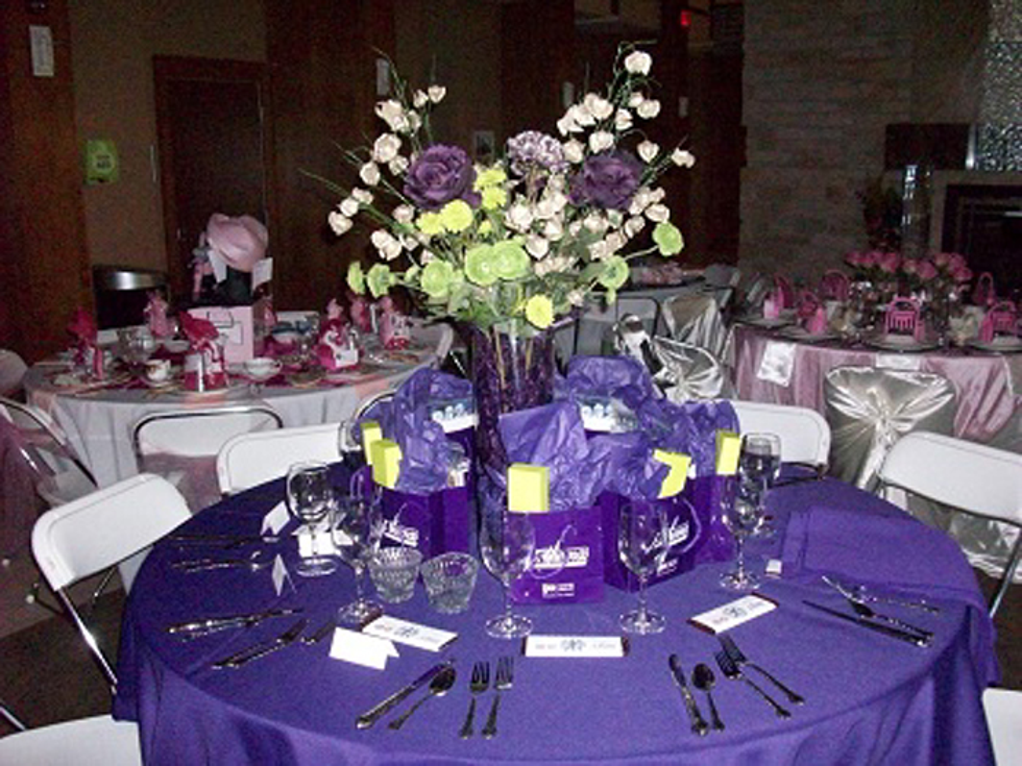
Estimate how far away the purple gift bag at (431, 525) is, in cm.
179.6
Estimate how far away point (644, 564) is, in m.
1.48
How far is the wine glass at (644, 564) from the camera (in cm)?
152.5
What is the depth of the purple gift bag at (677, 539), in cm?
175.6
